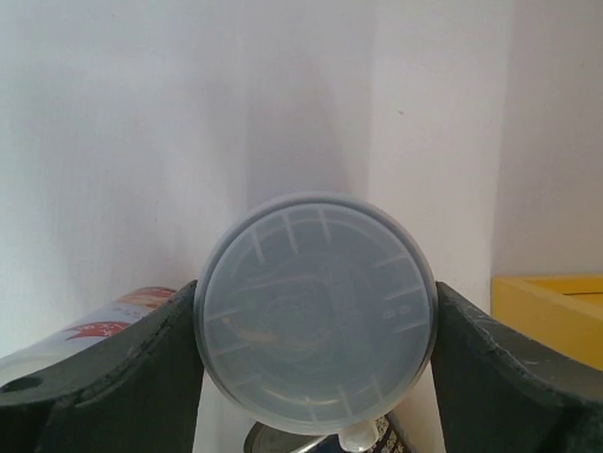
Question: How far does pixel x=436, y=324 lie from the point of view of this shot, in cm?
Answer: 12.7

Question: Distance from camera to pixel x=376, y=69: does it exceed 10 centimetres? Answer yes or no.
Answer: Yes.

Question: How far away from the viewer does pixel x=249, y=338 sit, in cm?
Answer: 12.5

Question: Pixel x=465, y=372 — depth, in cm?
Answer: 10.3

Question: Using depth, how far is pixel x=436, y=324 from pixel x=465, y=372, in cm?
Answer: 2.5

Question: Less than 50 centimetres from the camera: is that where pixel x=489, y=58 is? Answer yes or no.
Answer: Yes.

